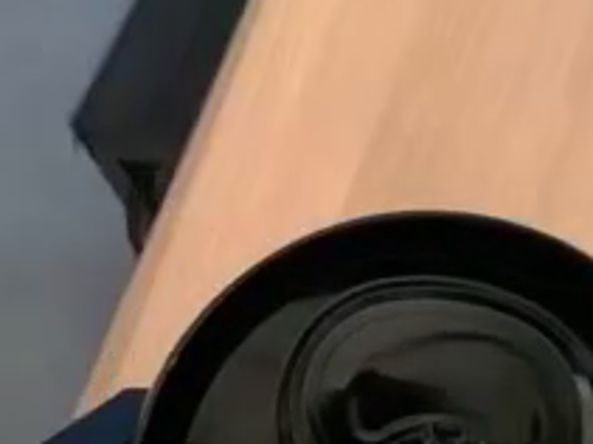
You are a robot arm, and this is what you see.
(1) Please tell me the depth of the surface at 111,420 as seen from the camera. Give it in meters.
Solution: 0.096
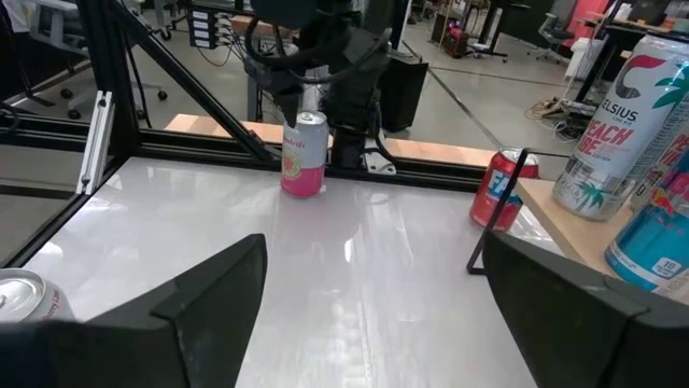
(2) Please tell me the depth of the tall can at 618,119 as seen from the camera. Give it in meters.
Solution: 0.281
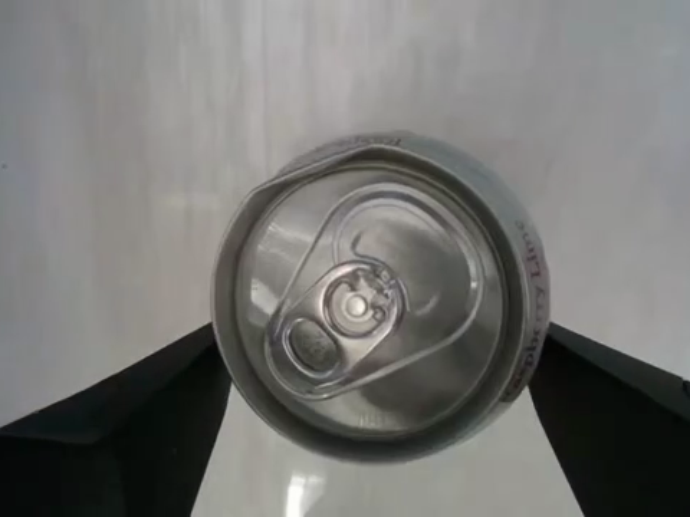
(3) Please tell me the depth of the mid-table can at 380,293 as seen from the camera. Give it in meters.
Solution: 0.086
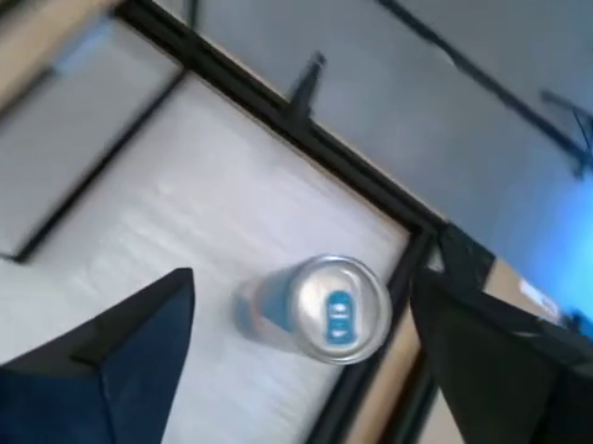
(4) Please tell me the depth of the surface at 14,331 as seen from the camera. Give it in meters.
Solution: 0.257
